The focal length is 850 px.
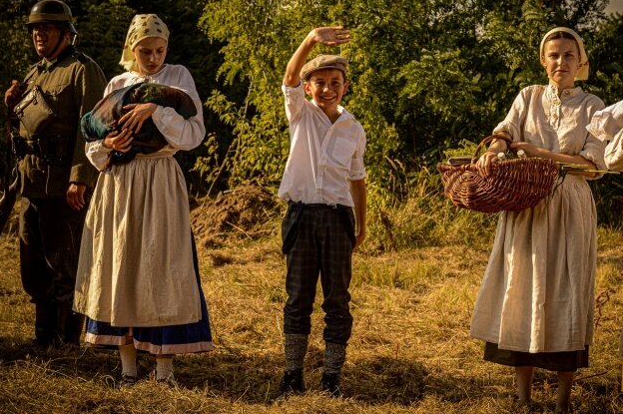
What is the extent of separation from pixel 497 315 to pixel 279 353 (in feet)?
5.63

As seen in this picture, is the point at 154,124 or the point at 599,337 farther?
the point at 599,337

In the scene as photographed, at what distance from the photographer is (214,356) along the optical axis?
569 centimetres

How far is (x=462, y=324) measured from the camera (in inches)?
255

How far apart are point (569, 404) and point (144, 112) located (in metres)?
2.81

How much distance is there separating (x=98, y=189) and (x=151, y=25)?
0.99 metres

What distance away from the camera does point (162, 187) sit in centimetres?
482

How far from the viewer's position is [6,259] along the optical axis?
28.8 feet

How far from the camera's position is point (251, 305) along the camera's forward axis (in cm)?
695

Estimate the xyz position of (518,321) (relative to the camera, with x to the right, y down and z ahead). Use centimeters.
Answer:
(111, 62, 457)

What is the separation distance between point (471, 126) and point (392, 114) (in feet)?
3.74

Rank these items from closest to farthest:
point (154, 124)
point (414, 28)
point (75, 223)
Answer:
point (154, 124), point (75, 223), point (414, 28)

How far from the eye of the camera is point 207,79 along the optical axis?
13.1m

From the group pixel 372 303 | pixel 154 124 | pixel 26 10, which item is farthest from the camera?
pixel 26 10

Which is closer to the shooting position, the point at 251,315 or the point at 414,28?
the point at 251,315

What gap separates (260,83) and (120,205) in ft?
16.5

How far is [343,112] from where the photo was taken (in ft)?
16.3

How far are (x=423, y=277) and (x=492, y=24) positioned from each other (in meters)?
3.96

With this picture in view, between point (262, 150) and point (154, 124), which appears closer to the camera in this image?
point (154, 124)

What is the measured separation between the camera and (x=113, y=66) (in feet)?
40.9

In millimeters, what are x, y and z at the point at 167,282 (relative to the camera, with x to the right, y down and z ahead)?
(-801, 421, 4755)

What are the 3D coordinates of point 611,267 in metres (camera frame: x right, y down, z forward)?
(2.81, 0.57, 7.95)

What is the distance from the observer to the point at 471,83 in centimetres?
1019
